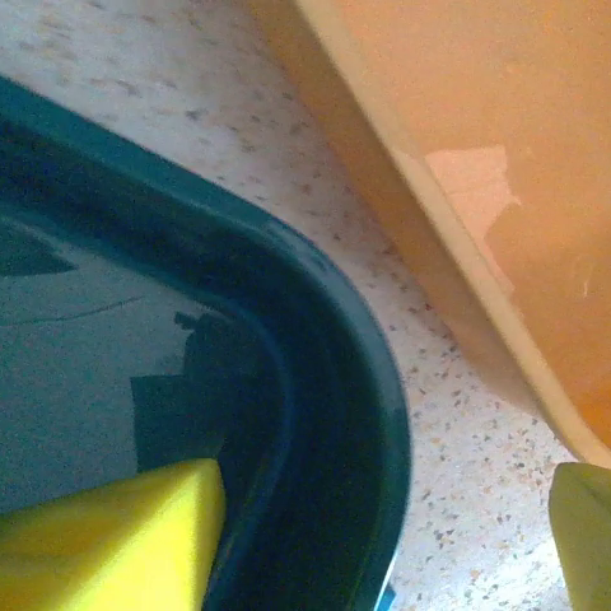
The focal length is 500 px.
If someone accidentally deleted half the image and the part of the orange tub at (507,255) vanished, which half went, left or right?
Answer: right
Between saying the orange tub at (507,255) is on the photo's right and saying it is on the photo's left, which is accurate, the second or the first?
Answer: the first
